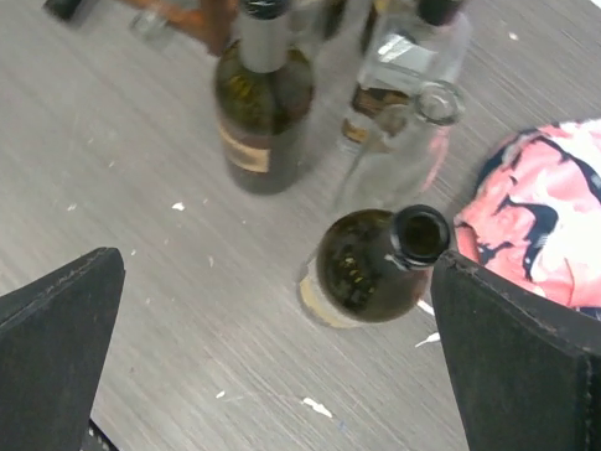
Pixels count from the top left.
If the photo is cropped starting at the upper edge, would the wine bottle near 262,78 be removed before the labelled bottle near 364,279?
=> Yes.
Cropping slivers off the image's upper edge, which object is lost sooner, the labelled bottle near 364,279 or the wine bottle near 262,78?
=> The wine bottle.
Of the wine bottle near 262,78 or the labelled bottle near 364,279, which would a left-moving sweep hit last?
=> The wine bottle.
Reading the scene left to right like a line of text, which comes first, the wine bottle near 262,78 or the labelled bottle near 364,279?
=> The wine bottle.
